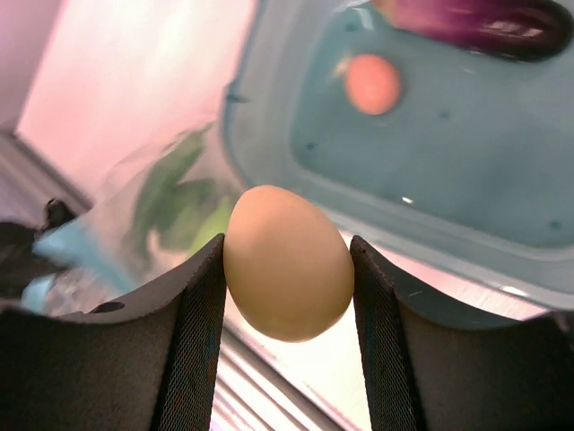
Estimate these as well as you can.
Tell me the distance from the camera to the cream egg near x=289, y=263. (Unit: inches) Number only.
5.0

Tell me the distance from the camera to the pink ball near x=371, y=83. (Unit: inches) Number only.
12.8

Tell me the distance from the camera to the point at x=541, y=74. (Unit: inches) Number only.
11.8

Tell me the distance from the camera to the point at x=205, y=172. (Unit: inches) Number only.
15.4

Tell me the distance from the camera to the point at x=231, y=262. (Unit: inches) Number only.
5.4

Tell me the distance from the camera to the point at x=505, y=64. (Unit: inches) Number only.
12.2

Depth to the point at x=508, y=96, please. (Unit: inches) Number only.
12.2

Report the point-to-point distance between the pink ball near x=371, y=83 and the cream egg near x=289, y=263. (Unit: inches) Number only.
10.0

